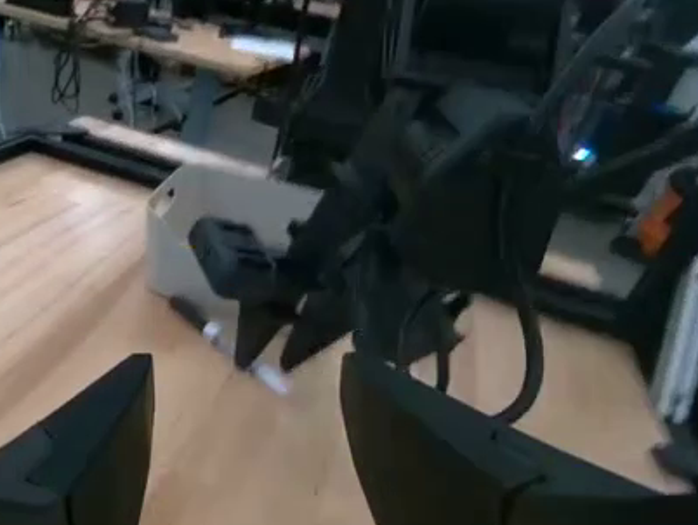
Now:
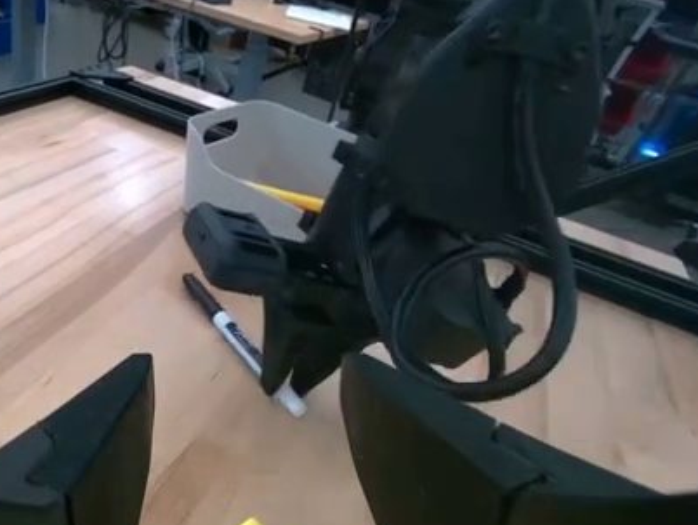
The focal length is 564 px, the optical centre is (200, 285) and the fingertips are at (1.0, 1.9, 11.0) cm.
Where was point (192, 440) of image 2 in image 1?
[163, 476]
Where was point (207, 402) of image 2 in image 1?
[173, 442]
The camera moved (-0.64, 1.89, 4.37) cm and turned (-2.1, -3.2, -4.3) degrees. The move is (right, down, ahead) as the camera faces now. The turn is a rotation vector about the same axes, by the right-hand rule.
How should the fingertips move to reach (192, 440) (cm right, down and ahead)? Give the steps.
Same point in image 1: (163, 476)
Lens distortion: small
Without the rotation = (163, 476) rotated by (2.1, 3.2, 4.3) degrees = (182, 451)
Parallax in y = 451 - 440 = 11 px
Pixels from centre = 451 - 285 = 166 px
Depth = (focal length × move down - pixels from centre × move ahead) / parallax = (564 × 1.89 - 166 × 4.37) / 11 = (1065.96 - 725.42) / 11 = 340.54 / 11 = 31.0 cm
Right of the camera = (x - centre x) × depth / focal length = (192 - 200) × 31.0 / 564 = -0.4 cm
Down from the camera = (y - centre y) × depth / focal length = (440 - 285) × 31.0 / 564 = 8.5 cm
From the fingertips = (right, down, depth) - fingertips = (-0.4, 8.5, 31.0) - (1.0, 1.9, 11.0) = (-1.4, 6.6, 20.0) cm
Between the fingers? no
